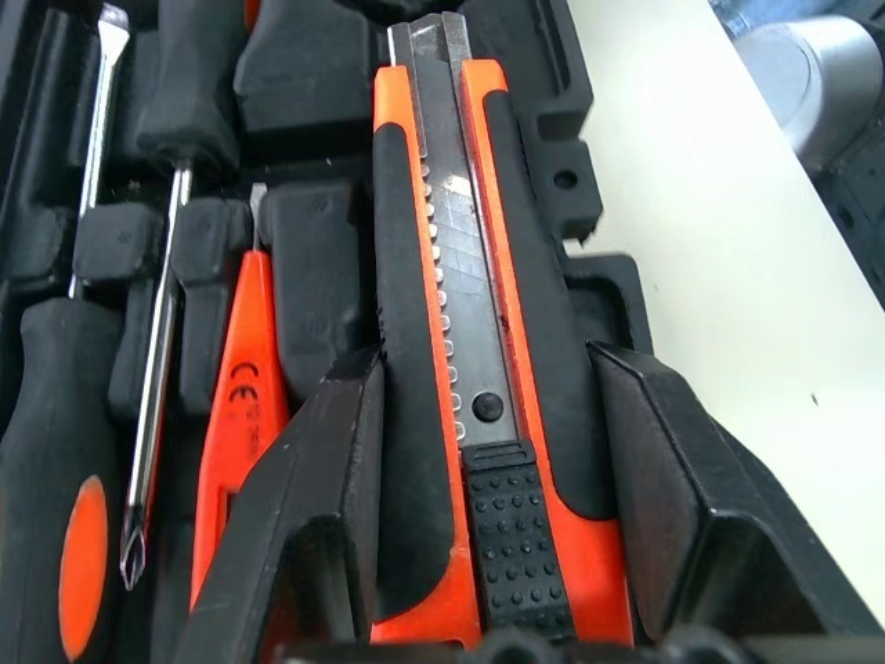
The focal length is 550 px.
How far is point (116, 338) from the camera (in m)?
0.118
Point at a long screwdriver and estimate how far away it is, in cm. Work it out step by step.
Position in the image: (250, 411)
Edge pixels: (215, 393), (286, 406)
Apparent size = sqrt((286 - 215)**2 + (406 - 393)**2) = 72 px
Actual size ~ 1.4 cm
Depth = focal length * actual size / apparent size = 550 * 1.4 / 72 = 10.7 cm
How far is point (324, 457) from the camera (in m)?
0.066
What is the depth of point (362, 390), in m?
0.078
